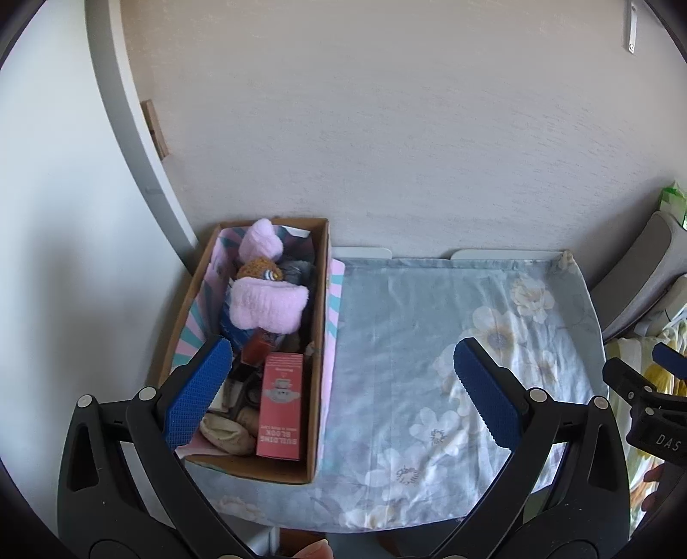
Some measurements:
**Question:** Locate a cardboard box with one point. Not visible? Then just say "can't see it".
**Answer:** x=320, y=344

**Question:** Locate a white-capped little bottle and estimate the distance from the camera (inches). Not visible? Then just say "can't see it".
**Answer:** can't see it

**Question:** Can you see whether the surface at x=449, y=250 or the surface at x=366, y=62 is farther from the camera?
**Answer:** The surface at x=449, y=250.

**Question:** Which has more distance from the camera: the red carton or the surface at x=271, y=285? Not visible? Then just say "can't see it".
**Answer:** The surface at x=271, y=285.

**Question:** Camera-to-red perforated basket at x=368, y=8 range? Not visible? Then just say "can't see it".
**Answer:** can't see it

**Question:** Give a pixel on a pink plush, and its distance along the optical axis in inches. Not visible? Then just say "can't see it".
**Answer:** x=265, y=308, 10.9 inches

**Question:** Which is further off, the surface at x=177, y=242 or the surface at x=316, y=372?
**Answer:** The surface at x=177, y=242.

